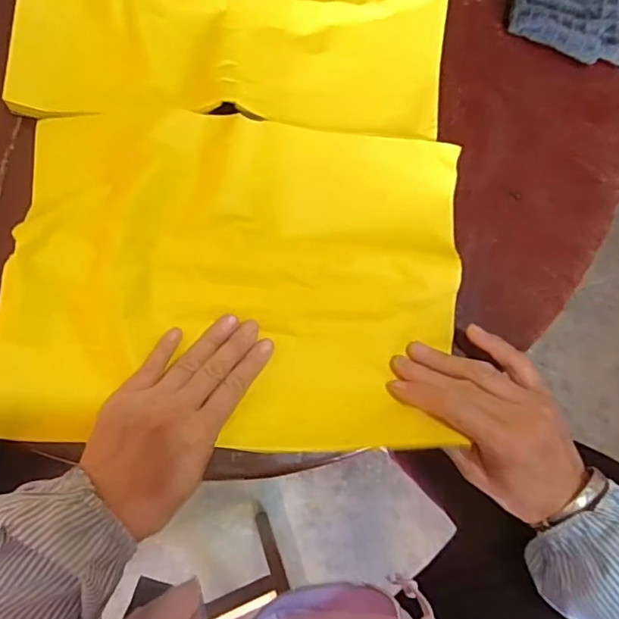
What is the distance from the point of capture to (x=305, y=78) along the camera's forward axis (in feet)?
1.530

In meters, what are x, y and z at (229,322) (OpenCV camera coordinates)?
(-0.063, 0.010, 0.415)

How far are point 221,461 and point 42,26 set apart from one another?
14.44 inches

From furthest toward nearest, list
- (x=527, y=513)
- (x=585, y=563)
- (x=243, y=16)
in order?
(x=243, y=16) → (x=527, y=513) → (x=585, y=563)

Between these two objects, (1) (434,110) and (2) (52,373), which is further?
(1) (434,110)

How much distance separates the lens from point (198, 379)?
38.0cm

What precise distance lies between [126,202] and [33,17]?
0.163 metres

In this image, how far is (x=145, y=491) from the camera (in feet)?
1.053

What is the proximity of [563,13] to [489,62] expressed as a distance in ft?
0.230

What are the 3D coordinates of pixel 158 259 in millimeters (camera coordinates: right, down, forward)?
(-117, -38, 410)

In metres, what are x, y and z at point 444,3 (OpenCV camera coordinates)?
(0.107, -0.250, 0.480)

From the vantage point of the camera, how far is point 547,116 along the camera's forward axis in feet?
1.588

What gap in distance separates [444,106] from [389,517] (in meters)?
0.689

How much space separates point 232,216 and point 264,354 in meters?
0.111

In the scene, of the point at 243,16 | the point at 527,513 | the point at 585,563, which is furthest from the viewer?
the point at 243,16

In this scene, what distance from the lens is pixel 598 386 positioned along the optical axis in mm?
981

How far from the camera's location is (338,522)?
0.895 meters

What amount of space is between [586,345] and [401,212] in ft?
2.235

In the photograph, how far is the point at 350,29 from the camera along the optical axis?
0.476 meters

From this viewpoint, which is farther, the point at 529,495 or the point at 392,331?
the point at 392,331

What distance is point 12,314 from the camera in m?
0.373

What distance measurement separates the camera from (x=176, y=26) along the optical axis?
44.1 centimetres

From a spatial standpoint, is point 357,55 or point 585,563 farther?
point 357,55
